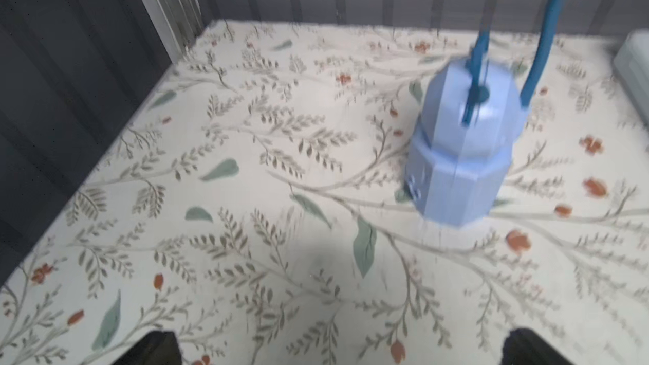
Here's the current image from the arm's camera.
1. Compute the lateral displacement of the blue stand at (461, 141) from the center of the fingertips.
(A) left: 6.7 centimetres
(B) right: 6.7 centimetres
B
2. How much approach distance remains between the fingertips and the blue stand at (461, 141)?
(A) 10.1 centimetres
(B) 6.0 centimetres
A
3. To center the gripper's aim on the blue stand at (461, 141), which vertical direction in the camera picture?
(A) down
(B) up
B
